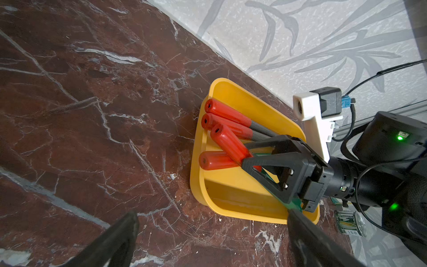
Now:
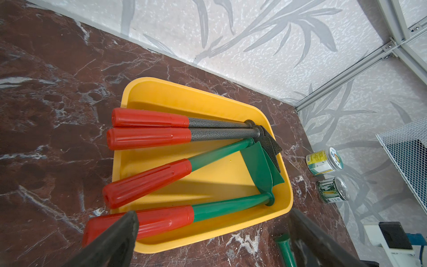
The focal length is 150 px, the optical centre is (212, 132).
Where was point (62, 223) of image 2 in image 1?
[151, 176]
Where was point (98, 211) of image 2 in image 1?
[173, 175]
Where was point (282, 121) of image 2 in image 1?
hidden
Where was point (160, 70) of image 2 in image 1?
[223, 73]
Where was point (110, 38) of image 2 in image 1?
[191, 38]
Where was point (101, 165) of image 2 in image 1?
[177, 140]
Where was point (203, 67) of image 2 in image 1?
[253, 77]
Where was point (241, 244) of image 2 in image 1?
[266, 241]
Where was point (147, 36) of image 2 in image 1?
[216, 41]
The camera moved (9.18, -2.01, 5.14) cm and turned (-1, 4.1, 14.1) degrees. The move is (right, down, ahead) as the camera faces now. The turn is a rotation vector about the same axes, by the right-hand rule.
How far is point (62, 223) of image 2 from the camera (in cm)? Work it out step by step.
In image 1: (151, 176)
Lens distortion: small, but non-square pixels can throw off triangulation
Estimated depth: about 18.9 cm
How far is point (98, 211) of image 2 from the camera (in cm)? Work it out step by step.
In image 1: (173, 175)
Lens distortion: small, but non-square pixels can throw off triangulation
Estimated depth: about 21.1 cm
